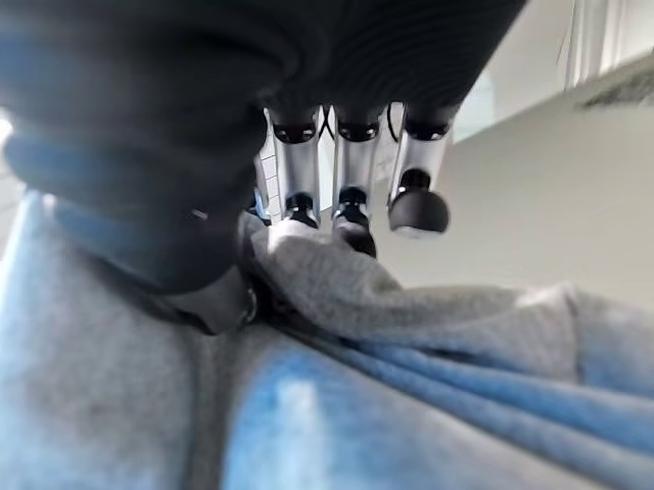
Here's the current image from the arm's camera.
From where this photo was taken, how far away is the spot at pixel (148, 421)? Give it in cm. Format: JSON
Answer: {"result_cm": 7.0}
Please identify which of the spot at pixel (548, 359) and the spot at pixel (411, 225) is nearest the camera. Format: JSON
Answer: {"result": "spot at pixel (548, 359)"}
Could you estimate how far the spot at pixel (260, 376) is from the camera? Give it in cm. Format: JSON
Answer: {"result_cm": 7.9}
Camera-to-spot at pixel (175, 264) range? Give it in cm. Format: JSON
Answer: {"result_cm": 7.6}
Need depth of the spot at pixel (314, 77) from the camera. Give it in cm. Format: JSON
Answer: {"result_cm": 6.9}
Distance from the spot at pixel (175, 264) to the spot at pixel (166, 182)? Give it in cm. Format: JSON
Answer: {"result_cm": 2.2}
